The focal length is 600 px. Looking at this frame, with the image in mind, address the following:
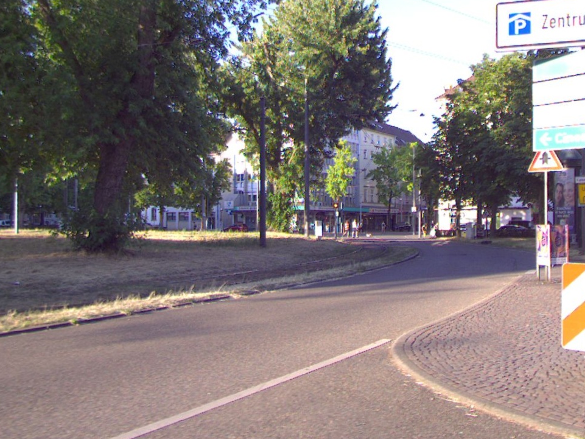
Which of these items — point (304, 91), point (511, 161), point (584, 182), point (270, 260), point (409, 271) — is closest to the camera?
point (409, 271)

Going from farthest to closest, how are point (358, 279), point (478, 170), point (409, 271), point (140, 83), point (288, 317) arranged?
point (478, 170), point (140, 83), point (409, 271), point (358, 279), point (288, 317)

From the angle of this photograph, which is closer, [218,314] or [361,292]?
[218,314]

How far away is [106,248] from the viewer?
18595 mm

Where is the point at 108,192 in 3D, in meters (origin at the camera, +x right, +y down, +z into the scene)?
(-5.81, -0.83, 19.00)

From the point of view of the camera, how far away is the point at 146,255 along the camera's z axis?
18411mm

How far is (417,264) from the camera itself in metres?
19.0

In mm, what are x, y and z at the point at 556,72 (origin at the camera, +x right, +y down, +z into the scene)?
(2461, -1310, 5525)

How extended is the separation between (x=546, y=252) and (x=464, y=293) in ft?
10.6

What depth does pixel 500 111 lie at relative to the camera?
41801 mm

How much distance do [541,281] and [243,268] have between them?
8.41 m

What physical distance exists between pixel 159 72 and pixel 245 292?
29.2 ft

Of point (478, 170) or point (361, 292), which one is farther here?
point (478, 170)

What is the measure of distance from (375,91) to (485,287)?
108ft

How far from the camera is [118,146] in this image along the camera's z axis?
18.8 metres

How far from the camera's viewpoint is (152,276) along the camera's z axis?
15.5m

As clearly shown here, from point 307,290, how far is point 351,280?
88.7 inches

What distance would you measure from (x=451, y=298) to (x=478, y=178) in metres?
38.0

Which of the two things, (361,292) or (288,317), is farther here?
(361,292)

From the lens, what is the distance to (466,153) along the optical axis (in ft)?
174

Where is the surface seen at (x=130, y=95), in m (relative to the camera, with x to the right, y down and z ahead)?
(-4.60, -3.40, 17.12)

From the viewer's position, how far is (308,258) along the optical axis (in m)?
22.0

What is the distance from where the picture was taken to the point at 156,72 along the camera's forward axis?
18.8 meters
